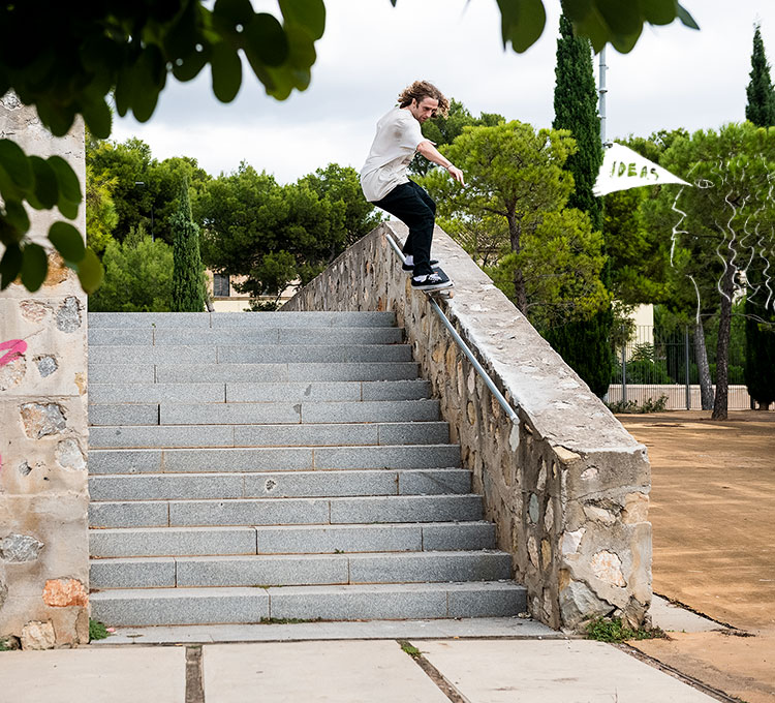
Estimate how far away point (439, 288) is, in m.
7.14
